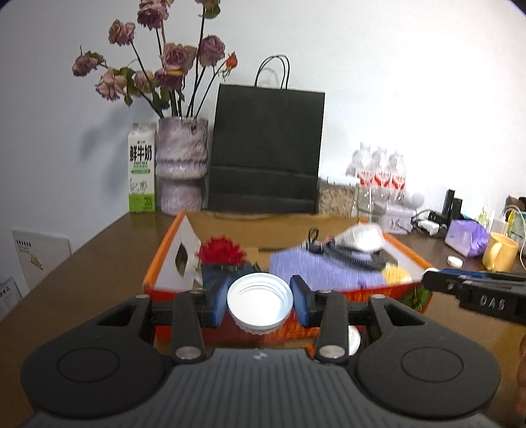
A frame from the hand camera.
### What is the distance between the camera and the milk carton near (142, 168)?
56.2 centimetres

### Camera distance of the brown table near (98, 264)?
33.5 centimetres

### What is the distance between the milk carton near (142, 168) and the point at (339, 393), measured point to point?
63.3 centimetres

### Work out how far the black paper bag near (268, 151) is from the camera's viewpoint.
55.5 centimetres

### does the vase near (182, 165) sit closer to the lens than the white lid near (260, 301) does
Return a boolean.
False

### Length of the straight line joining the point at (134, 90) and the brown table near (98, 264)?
38.4 centimetres

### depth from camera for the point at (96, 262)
33.6 centimetres

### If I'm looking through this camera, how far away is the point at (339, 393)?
4.3 centimetres

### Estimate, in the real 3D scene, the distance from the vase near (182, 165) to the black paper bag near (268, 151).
20.4 centimetres

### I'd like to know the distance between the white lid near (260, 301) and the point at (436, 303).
33.3 centimetres

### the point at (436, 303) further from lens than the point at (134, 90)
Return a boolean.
False

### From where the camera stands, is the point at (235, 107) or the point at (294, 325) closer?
The point at (294, 325)

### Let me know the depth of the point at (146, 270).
34.1 centimetres

